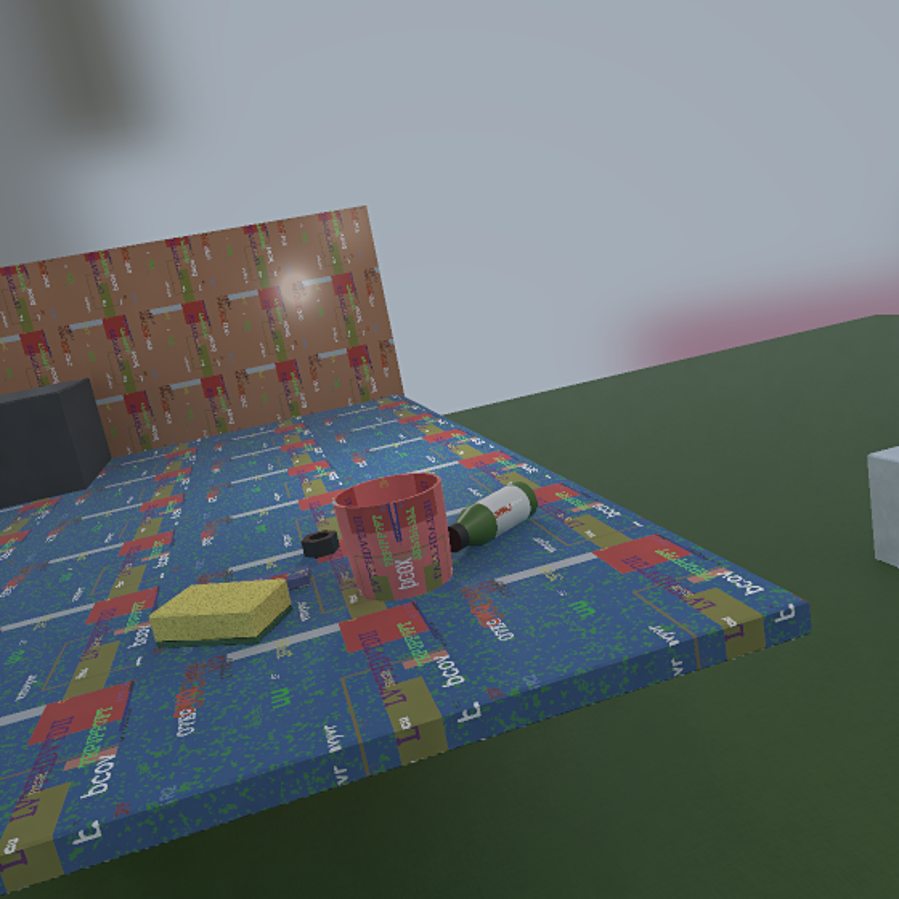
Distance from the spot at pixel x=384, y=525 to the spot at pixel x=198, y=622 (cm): 19.7 centimetres
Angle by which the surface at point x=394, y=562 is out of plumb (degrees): 4°
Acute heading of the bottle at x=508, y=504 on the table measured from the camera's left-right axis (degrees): 49°
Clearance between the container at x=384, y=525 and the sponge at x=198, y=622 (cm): 6.5 centimetres
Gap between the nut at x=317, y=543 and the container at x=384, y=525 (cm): 10.8 centimetres
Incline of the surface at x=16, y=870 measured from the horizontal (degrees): 90°
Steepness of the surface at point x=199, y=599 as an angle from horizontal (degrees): 0°
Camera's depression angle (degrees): 12°
